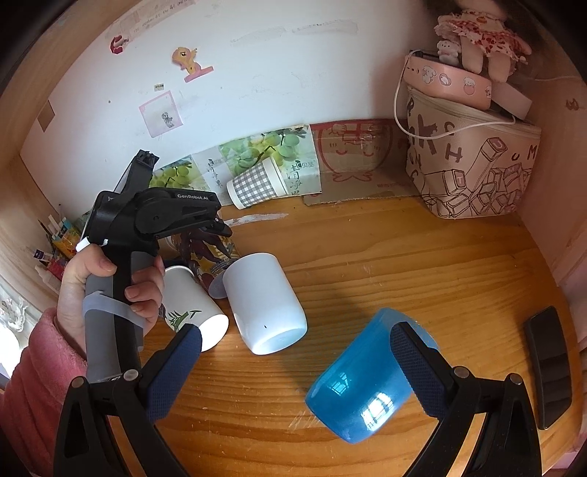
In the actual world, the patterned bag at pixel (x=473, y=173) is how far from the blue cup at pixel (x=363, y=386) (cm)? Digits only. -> 27.2
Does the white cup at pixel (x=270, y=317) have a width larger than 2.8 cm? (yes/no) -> yes
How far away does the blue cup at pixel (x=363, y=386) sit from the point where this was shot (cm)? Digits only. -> 13.2
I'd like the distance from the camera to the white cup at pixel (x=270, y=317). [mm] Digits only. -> 187
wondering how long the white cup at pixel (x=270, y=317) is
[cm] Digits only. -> 9.9
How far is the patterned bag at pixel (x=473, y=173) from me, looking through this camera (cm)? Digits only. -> 20.4
